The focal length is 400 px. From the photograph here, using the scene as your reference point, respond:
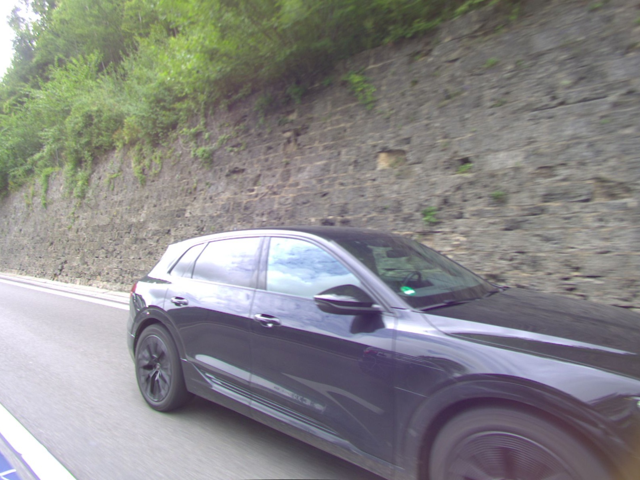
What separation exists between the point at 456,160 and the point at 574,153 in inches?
57.0

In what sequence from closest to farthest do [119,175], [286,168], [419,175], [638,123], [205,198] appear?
1. [638,123]
2. [419,175]
3. [286,168]
4. [205,198]
5. [119,175]

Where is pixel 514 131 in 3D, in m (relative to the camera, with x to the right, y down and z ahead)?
(2.65, -1.45, 5.64)

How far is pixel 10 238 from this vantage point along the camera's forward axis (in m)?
21.4

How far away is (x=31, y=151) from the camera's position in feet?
76.1

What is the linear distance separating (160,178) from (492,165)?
925cm

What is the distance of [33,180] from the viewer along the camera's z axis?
2117 cm

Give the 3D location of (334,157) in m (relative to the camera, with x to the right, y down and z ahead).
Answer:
(0.27, -1.50, 7.47)

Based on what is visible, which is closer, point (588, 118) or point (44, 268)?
point (588, 118)

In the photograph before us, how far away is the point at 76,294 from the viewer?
11898 mm

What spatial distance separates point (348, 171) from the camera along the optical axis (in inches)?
284

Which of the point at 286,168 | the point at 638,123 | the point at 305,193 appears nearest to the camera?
the point at 638,123

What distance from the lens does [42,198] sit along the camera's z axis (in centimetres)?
1851

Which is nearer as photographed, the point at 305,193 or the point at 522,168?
the point at 522,168

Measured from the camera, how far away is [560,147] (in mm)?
5293

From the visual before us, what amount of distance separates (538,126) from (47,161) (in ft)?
76.2

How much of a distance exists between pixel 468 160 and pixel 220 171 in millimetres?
5920

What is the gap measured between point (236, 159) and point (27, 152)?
20.7 meters

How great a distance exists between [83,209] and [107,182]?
84.6 inches

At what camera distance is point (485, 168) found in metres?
5.80

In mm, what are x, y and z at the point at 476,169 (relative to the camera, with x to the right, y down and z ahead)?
(2225, -979, 5884)

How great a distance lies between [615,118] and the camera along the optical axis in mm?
4979
